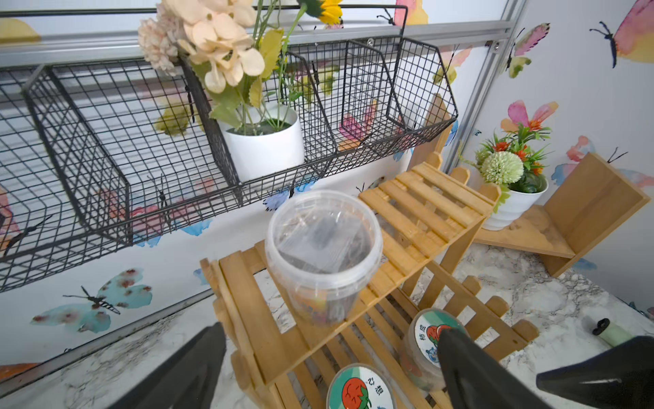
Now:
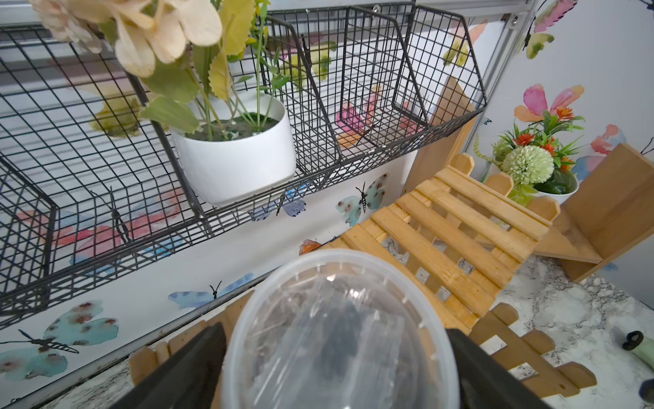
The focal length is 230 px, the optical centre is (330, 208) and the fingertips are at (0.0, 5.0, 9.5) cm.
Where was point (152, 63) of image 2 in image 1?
[224, 85]
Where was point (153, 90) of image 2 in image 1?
[215, 100]
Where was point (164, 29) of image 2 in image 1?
[234, 67]
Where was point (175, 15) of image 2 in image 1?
[239, 59]
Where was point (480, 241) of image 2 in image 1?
[437, 213]
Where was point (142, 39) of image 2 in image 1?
[220, 72]
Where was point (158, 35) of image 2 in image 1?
[232, 71]
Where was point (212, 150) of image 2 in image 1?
[246, 142]
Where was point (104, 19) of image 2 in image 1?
[202, 62]
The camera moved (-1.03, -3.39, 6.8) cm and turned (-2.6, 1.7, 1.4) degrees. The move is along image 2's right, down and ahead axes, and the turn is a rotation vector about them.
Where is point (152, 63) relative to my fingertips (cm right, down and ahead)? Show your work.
Same point in image 1: (224, 85)
Lens distortion: small
Corrected for the turn = (224, 85) rotated by (2.6, -1.7, -1.4) degrees = (209, 72)
Shift in x = 209 - 152 = 57 px
Pixels from centre = 209 - 330 = -121 px
Depth = (focal length * move right - pixels from centre * move ahead) / shift = (230 * (-1.03) - (-121) * 6.8) / 57 = (-236.9 - (-822.8)) / 57 = 585.9 / 57 = 10.3 cm
Right of the camera ≈ -8.0 cm
Down from the camera ≈ -6.1 cm
Offset = (right, down, depth) - fingertips = (-8.0, -6.1, 10.3) - (0.0, 5.0, 9.5) = (-8.0, -11.1, 0.8) cm
If I closed now, would that point be between the fingertips? no
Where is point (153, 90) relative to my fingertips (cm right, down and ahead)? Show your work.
Same point in image 1: (215, 100)
Lens distortion: small
Corrected for the turn = (215, 100) rotated by (2.6, -1.7, -1.4) degrees = (201, 88)
Shift in x = 201 - 153 = 48 px
Pixels from centre = 201 - 330 = -129 px
Depth = (focal length * move right - pixels from centre * move ahead) / shift = (230 * (-1.03) - (-129) * 6.8) / 48 = (-236.9 - (-877.2)) / 48 = 640.3 / 48 = 13.3 cm
Right of the camera ≈ -10.3 cm
Down from the camera ≈ -6.4 cm
Offset = (right, down, depth) - fingertips = (-10.3, -6.4, 13.3) - (0.0, 5.0, 9.5) = (-10.3, -11.4, 3.8) cm
If I closed now, would that point be between the fingertips? no
